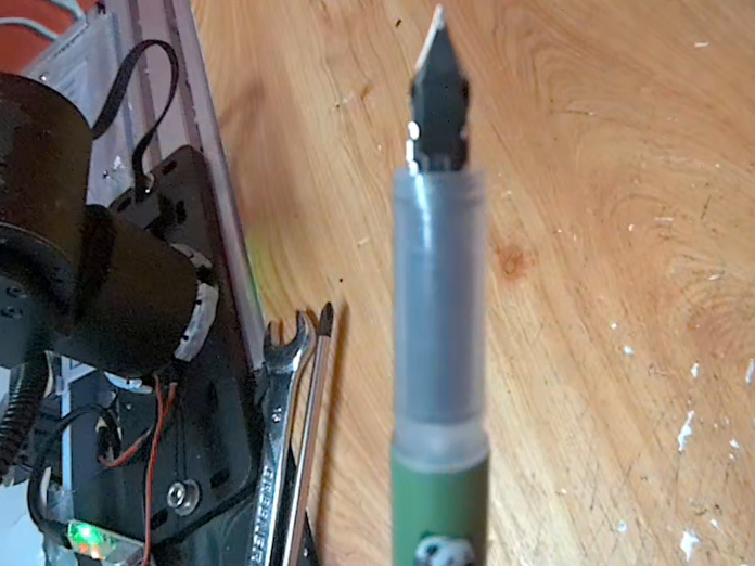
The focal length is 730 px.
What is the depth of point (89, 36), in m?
0.55
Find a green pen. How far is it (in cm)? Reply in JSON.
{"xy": [439, 193], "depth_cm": 7.8}
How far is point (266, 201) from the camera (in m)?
0.38
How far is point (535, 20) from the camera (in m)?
0.34
